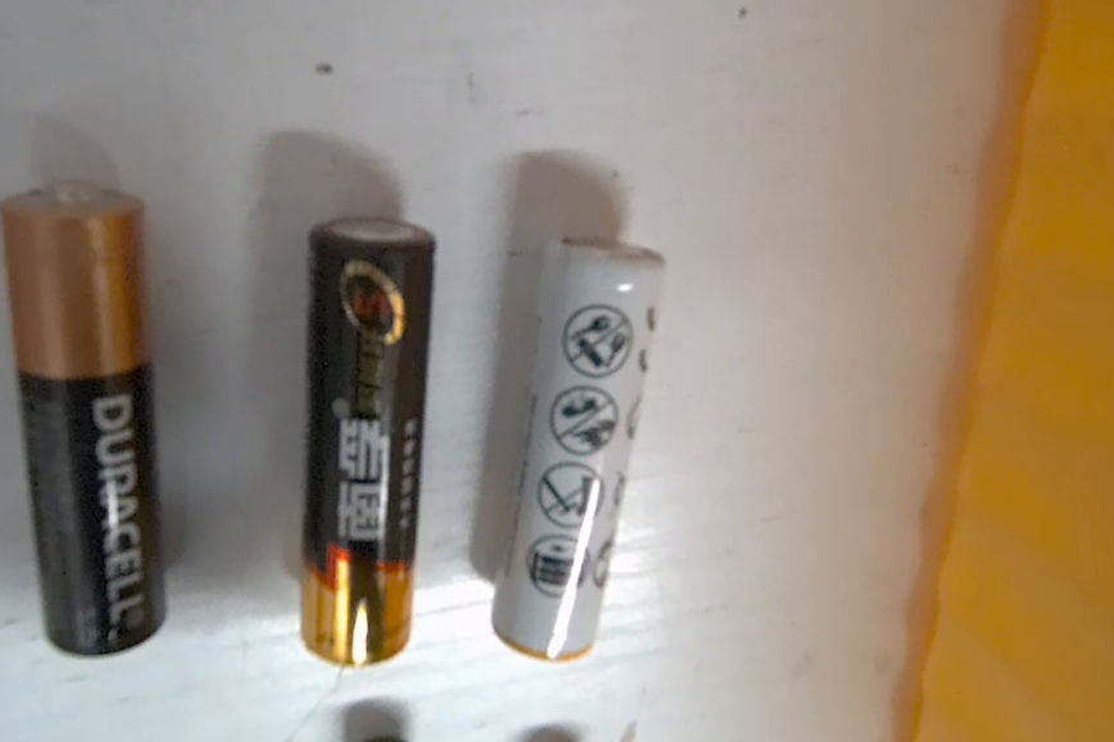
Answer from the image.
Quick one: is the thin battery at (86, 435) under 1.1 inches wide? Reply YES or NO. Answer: YES
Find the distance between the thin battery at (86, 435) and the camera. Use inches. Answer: 3.6 inches
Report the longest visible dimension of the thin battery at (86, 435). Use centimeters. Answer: 4.8 centimeters
